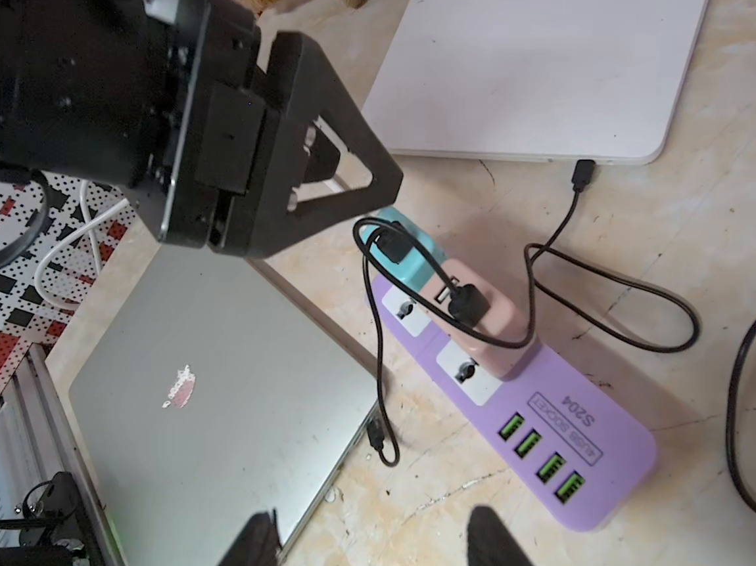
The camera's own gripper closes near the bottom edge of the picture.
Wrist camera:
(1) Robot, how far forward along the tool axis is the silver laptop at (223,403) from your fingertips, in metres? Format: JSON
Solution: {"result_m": 0.196}
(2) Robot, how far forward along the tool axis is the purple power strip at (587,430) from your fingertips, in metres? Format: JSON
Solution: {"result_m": 0.077}
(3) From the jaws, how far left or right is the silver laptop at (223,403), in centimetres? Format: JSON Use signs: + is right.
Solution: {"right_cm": -10.5}
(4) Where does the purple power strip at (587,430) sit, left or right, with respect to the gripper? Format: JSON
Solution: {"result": "right"}
